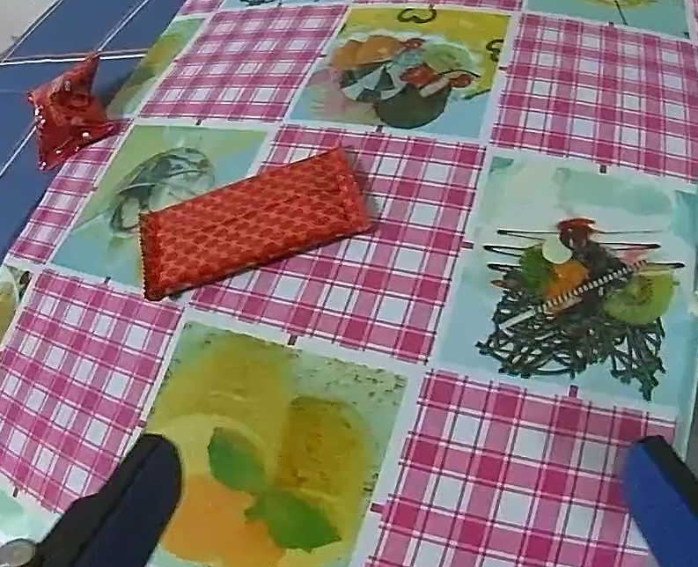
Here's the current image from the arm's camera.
**Looking at this photo, what's the depth of the red snack bar seen at (253,233)?**
It's roughly 264 mm from the lens.

**Looking at this photo, what's the depth of the point at (318,555)?**
It's roughly 191 mm from the lens.

**Looking at this photo, what's the depth of the point at (464,163)?**
It's roughly 268 mm from the lens.

**Looking at this photo, what's the depth of the point at (211,78)?**
It's roughly 352 mm from the lens.

**Looking at this photo, what's the depth of the point at (301,206)?**
It's roughly 267 mm from the lens.

